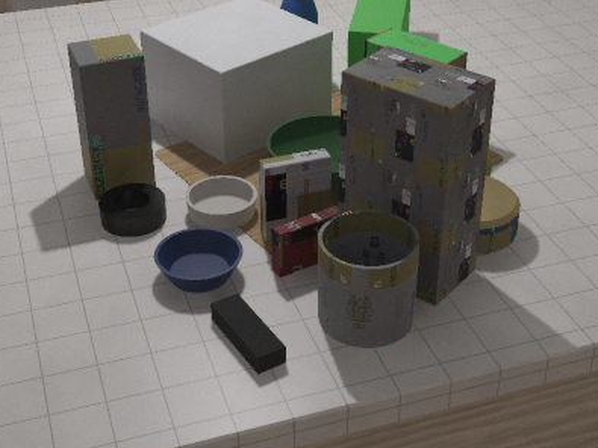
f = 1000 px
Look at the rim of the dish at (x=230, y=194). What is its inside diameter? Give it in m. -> 0.058
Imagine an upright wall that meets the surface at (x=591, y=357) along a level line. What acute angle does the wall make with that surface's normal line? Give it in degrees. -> 90
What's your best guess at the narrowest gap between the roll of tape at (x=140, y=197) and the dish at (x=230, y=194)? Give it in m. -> 0.018
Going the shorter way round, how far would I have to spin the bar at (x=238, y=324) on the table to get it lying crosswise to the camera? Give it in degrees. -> 58
